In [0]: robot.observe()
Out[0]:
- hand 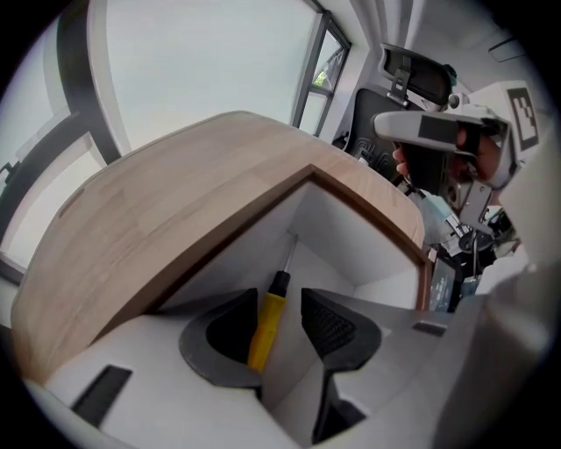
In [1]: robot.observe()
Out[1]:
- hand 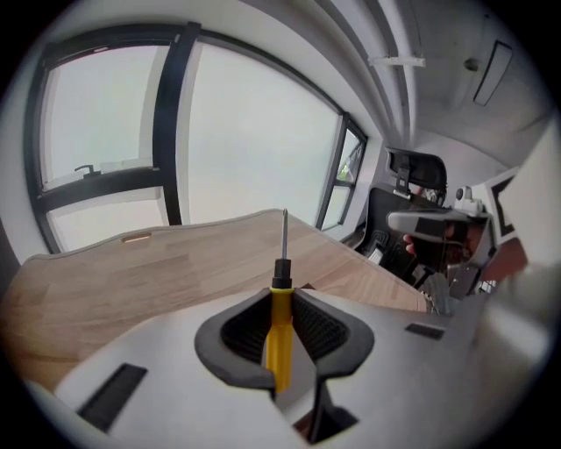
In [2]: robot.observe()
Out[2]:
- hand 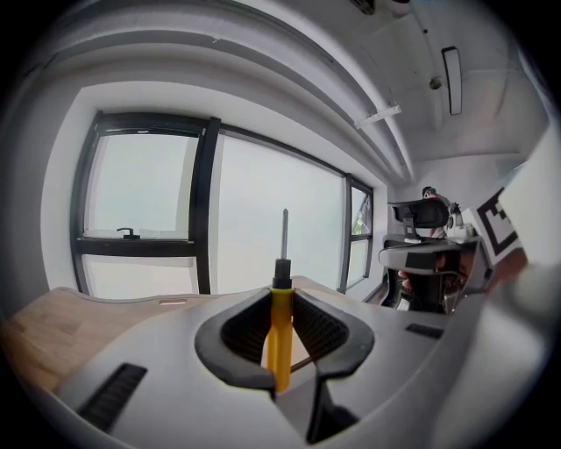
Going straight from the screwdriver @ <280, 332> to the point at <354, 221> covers 228 cm.
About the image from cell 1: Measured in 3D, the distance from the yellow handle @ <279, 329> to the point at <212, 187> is 92 cm.
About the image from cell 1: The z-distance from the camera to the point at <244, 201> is 103 cm.
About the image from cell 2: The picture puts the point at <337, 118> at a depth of 95 cm.
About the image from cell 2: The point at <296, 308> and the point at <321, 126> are 127 cm apart.
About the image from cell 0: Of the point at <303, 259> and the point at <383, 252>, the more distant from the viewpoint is the point at <303, 259>.
